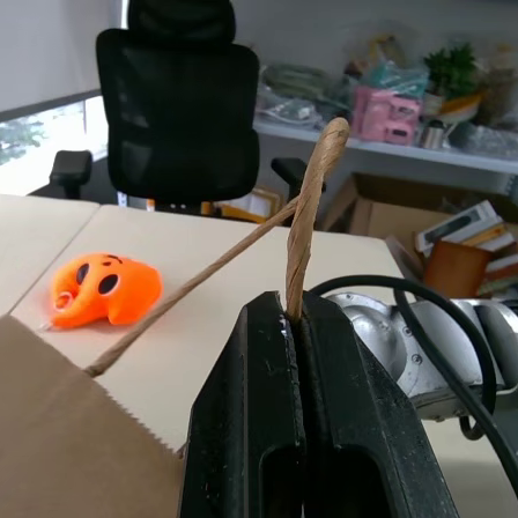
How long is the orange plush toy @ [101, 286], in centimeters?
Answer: 9.8
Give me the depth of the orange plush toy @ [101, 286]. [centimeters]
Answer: 39.2
